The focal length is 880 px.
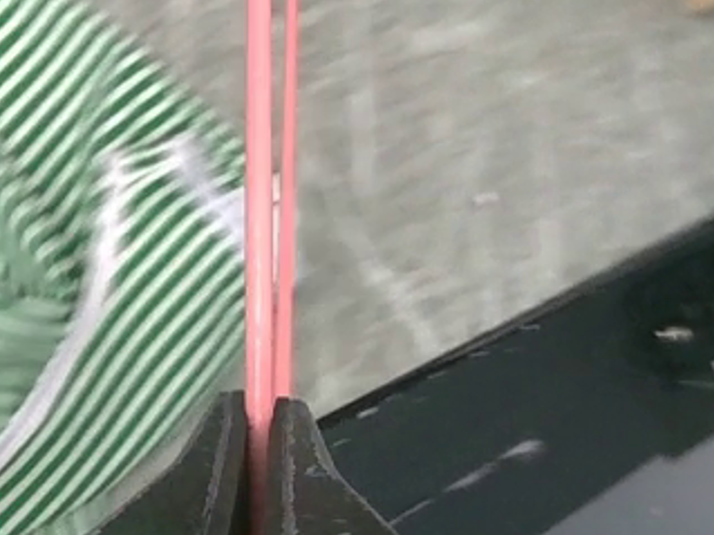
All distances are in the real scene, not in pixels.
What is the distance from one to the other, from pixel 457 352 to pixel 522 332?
45 millimetres

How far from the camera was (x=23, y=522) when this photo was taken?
0.36m

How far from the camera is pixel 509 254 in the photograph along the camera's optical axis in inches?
21.25

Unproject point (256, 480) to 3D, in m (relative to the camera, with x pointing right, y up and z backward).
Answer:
(-0.013, -0.027, -0.108)

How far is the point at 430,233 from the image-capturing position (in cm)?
51.6

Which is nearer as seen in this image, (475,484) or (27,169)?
(27,169)

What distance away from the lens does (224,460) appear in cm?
10.8

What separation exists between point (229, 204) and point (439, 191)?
0.510 ft

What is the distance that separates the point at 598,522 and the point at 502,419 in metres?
0.09

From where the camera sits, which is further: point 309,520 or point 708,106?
point 708,106

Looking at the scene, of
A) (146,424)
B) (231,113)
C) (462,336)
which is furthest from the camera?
(462,336)

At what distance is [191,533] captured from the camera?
85 mm

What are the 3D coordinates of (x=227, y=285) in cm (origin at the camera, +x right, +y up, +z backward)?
(-6.2, -0.9, -41.6)

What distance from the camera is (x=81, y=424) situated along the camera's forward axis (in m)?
0.37

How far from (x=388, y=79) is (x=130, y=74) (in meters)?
0.15

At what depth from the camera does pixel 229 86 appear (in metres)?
0.47

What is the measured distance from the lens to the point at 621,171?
0.59 metres

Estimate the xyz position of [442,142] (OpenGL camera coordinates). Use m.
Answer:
(0.050, 0.074, -0.529)

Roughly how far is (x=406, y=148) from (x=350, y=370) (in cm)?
13.4

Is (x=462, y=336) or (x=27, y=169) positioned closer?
(x=27, y=169)

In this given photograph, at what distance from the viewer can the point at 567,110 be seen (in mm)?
574

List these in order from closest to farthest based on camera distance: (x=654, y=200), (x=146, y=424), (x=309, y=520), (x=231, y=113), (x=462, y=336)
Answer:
(x=309, y=520) → (x=146, y=424) → (x=231, y=113) → (x=462, y=336) → (x=654, y=200)

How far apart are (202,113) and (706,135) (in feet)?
1.19
